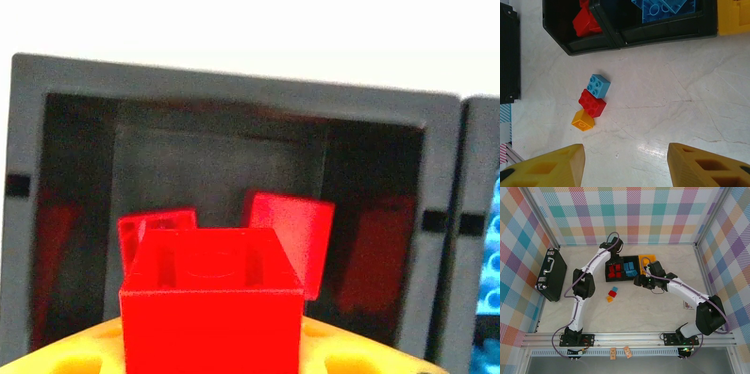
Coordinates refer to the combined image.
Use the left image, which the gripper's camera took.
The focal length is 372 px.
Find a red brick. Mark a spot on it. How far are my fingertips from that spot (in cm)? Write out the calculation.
Where the fingertips would meet: pixel (212, 336), depth ≈ 9.3 cm
Red brick: pixel (212, 332), depth ≈ 5.6 cm
Ahead = object depth - fingertip depth = 5.6 - 9.3 = -3.7 cm
Right of the fingertips ≈ 0.0 cm
Down from the fingertips ≈ -1.5 cm
Distance = √(ahead² + right² + down²) = √((-3.7)² + 0.0² + (-1.5)²) = 4.0 cm
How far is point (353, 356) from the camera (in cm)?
6.8
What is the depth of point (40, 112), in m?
0.095
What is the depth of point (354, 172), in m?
0.141
